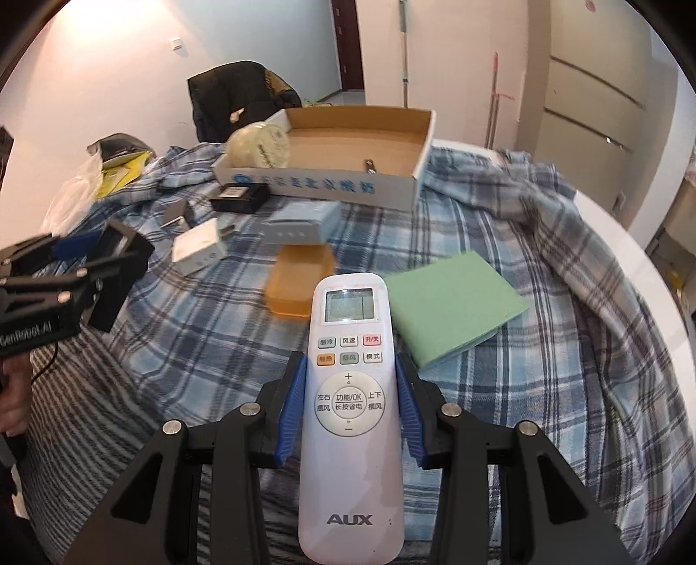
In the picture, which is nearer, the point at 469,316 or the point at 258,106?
the point at 469,316

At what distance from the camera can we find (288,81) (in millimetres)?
2307

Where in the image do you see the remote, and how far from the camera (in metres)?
[348, 412], 0.099 metres

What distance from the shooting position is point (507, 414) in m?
0.125

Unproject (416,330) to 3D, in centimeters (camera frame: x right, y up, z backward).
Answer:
(4.2, -2.4, -15.4)

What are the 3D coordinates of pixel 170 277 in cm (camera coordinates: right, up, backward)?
(-17.2, 1.2, -22.0)

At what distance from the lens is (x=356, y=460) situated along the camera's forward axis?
0.086 meters

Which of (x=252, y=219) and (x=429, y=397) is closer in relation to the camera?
(x=429, y=397)

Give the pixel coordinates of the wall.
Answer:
(87,26)

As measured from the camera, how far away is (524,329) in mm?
156

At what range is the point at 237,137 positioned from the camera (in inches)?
9.68

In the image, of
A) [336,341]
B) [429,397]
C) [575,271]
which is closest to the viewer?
[429,397]

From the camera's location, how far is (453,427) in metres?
0.069

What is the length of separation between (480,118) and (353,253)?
1550mm

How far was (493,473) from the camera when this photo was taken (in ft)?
0.355

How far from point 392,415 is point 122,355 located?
23.0 centimetres

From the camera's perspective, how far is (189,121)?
4.771 feet

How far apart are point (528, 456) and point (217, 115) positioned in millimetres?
1675

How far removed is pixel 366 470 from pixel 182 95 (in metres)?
2.264
